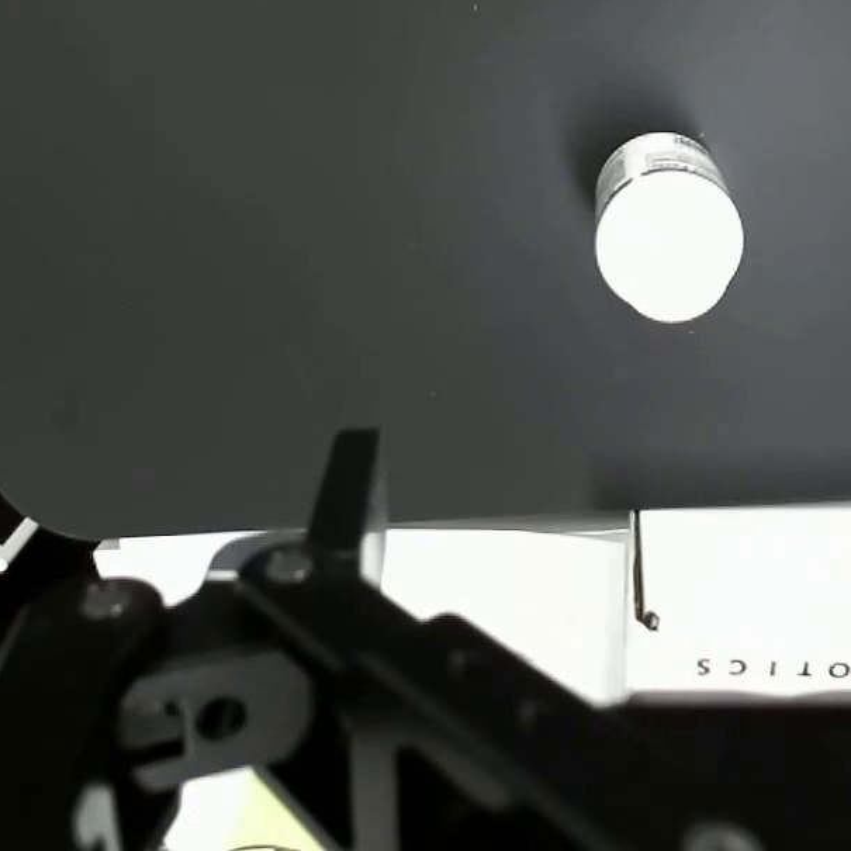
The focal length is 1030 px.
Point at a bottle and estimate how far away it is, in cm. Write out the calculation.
Position in the image: (668, 241)
Opposite edges: (595, 228), (743, 228)
Span in pixels = 743 − 595 = 148 px
Physical span ≈ 5.5 cm
Distance = focal length × physical span ÷ span in pixels = 1030 × 5.5 ÷ 148 = 38.3 cm
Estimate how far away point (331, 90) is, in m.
0.460
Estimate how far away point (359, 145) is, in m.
0.469
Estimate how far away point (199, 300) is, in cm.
51.2
